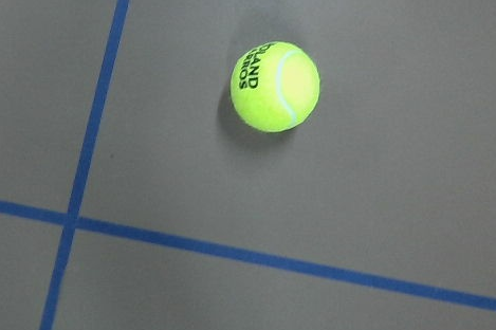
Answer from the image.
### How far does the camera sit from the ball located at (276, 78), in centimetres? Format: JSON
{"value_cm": 34.4}

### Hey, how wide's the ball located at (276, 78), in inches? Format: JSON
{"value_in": 2.6}

